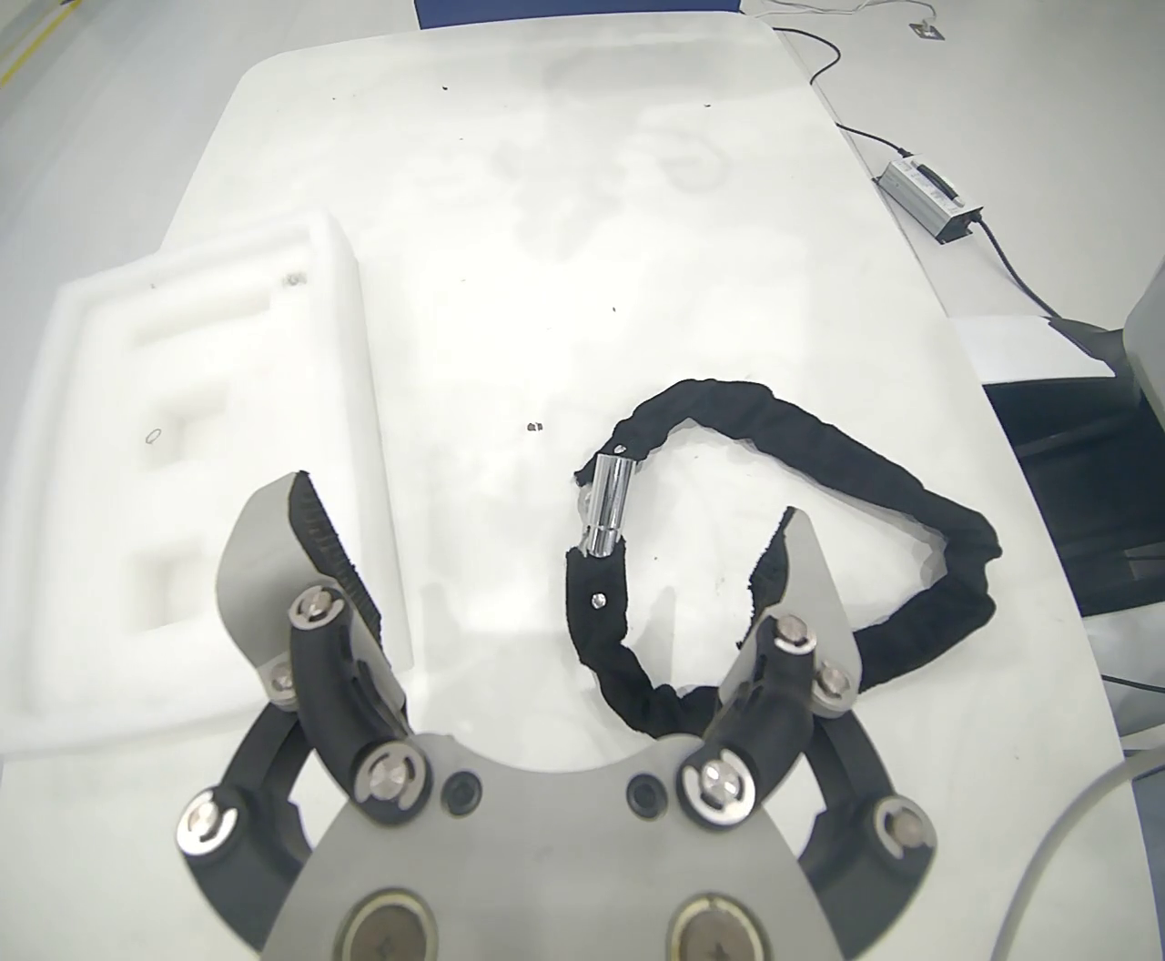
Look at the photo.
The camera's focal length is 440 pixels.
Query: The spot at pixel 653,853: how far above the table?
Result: 166mm
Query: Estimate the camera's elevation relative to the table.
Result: 234mm
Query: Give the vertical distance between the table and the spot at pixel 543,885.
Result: 168mm
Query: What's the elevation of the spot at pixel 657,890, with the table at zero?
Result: 168mm
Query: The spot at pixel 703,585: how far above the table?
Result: 0mm
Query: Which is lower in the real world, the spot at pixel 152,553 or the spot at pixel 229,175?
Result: The spot at pixel 229,175
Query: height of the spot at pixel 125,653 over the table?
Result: 28mm
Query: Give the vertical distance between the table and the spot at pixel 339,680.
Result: 155mm
